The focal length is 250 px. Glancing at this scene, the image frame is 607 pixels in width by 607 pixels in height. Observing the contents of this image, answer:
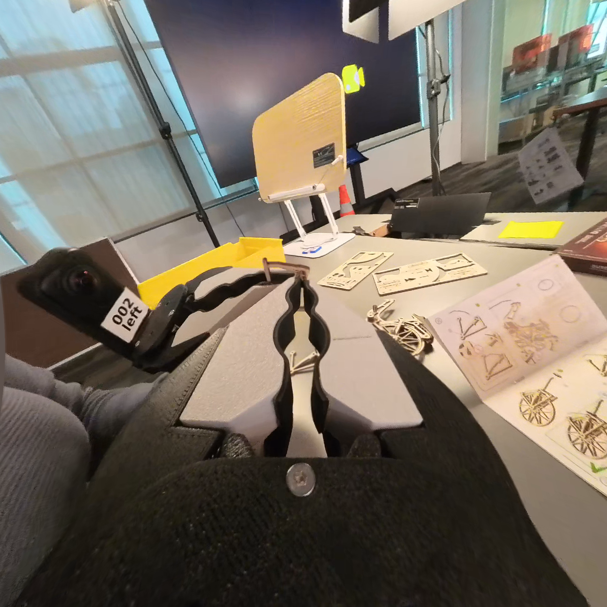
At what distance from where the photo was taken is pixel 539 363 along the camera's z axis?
0.242 m

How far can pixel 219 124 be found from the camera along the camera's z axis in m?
1.379

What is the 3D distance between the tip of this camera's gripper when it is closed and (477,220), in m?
0.592

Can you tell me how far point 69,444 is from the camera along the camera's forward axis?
0.748 feet

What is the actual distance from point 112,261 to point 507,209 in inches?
144.24

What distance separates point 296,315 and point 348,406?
0.391m

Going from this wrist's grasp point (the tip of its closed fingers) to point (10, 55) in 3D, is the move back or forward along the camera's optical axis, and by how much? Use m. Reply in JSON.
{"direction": "forward", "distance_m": 1.751}

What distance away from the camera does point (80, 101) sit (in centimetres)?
214.1

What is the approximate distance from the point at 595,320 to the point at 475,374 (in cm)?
14.2

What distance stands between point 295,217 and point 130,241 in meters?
2.415

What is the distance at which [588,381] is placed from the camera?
219 mm

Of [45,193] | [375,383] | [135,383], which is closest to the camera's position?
[375,383]

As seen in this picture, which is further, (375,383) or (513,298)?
(513,298)

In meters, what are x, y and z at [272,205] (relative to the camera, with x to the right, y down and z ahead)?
(-0.372, -1.198, 3.109)

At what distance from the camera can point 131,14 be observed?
2.119m

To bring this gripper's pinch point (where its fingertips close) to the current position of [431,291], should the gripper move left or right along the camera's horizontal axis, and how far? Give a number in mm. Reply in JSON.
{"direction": "right", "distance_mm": 202}

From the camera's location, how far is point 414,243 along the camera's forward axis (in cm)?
57.8

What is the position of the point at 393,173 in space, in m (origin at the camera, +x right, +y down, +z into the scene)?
(1.401, -2.026, 3.966)

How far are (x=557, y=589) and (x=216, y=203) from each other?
320.1 centimetres

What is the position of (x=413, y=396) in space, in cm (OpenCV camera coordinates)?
(3.1, 2.6, 7.1)

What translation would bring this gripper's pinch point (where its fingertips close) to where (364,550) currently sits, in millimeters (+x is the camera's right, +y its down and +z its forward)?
(10, 54, -112)

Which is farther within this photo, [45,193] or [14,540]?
[45,193]

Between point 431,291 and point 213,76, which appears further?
point 213,76

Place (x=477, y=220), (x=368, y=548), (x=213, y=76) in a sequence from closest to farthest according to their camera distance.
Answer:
(x=368, y=548) → (x=477, y=220) → (x=213, y=76)

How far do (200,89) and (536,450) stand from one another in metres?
1.771

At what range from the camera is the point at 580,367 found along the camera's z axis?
0.230m

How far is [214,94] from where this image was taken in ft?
4.359
